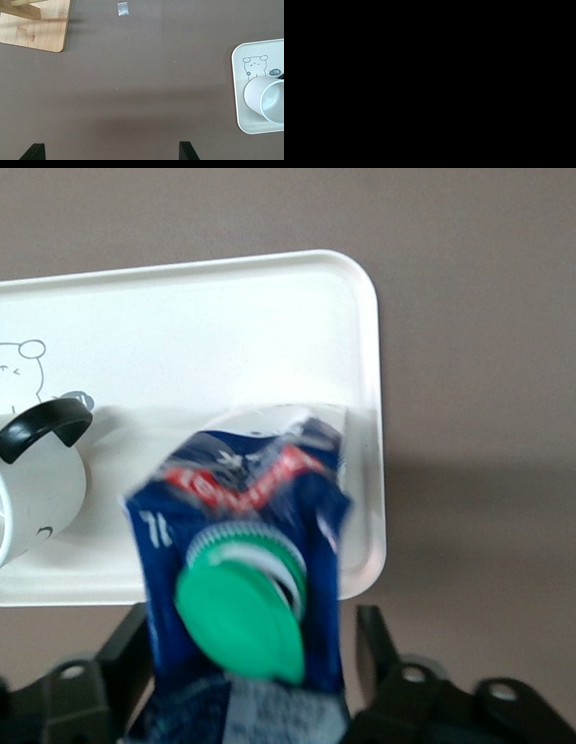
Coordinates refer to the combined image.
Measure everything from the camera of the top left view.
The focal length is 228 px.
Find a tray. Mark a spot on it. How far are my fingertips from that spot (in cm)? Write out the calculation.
Where the fingertips would meet: pixel (113, 147), depth ~ 16.4 cm
Tray: pixel (266, 50), depth ~ 53.2 cm
Forward = object depth - fingertip depth = 53.2 - 16.4 = 36.8 cm
Right of the fingertips ~ 33.8 cm
Down from the fingertips ~ -9.0 cm
Distance = sqrt(forward**2 + right**2 + down**2) = sqrt(36.8**2 + 33.8**2 + (-9.0)**2) = 50.8 cm
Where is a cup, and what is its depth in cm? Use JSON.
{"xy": [275, 100], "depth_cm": 54.0}
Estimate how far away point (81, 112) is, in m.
0.556
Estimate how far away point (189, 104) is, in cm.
54.7
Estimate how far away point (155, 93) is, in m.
0.548
